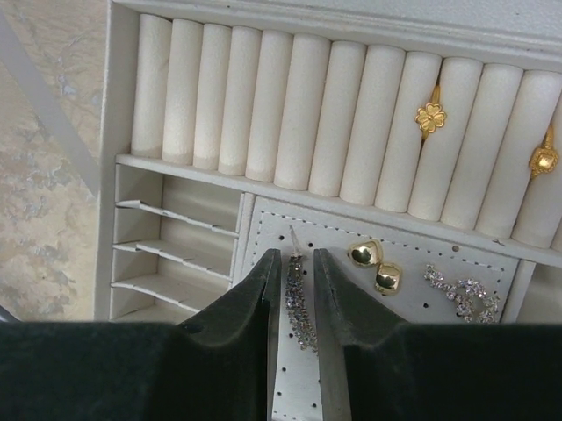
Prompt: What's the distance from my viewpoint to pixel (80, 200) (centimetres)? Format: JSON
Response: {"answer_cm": 28.0}

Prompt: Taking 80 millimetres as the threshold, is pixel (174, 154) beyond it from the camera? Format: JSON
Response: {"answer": true}

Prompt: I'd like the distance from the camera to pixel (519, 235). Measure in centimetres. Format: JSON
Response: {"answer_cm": 13.4}

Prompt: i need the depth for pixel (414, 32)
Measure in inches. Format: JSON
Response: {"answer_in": 4.8}

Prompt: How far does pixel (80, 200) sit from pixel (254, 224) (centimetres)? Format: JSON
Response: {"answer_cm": 18.2}

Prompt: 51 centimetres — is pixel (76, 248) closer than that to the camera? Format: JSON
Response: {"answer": true}

